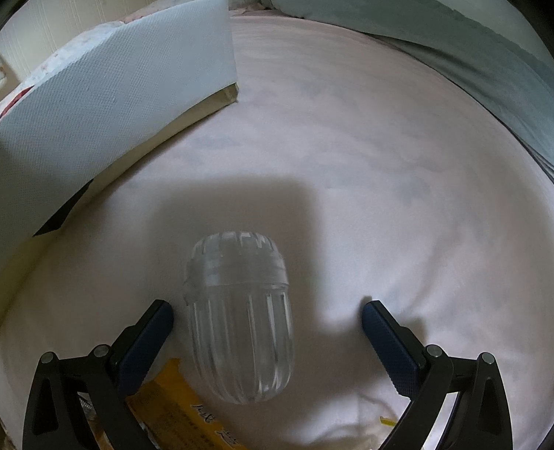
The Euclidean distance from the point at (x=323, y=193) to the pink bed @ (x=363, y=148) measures 0.05 meters.
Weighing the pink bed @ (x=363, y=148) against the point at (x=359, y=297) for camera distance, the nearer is the point at (x=359, y=297).
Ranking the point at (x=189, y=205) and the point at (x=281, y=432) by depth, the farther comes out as the point at (x=189, y=205).
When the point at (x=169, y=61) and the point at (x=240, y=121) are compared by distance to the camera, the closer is the point at (x=169, y=61).
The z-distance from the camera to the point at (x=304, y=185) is 0.13 meters.
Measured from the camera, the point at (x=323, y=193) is 0.13 meters away.
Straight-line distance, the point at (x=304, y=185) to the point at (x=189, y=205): 0.07 meters.
